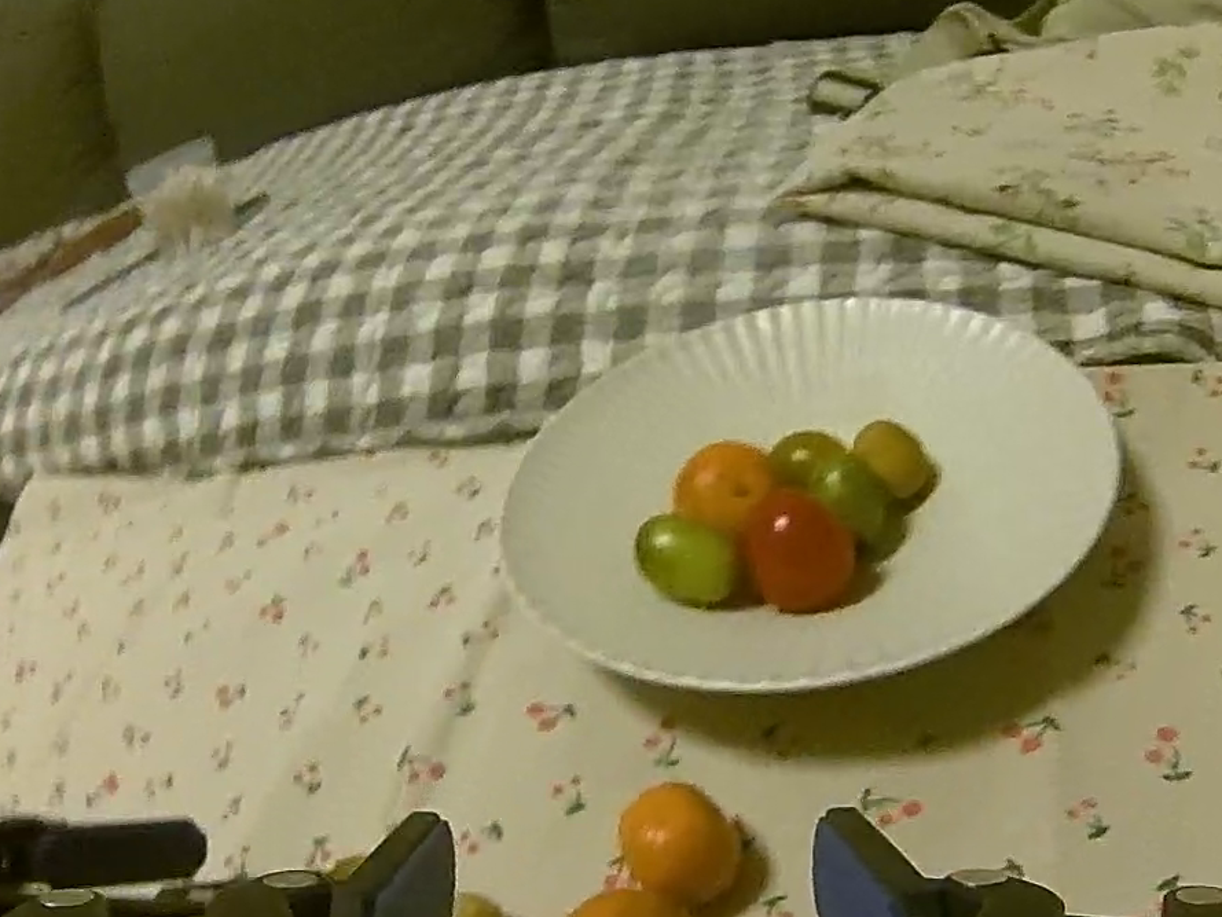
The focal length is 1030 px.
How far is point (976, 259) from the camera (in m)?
0.409
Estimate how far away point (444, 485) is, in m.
0.454
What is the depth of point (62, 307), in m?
0.745
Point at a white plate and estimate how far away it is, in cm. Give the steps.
Pixel: (1019, 433)
Edge pixels: (506, 565), (1112, 427)
Apparent span = sqrt((1112 - 506)^2 + (565 - 427)^2) = 622 px
Actual span ≈ 20.8 cm
Depth = focal length * actual span / apparent span = 1030 * 20.8 / 622 = 34.4 cm
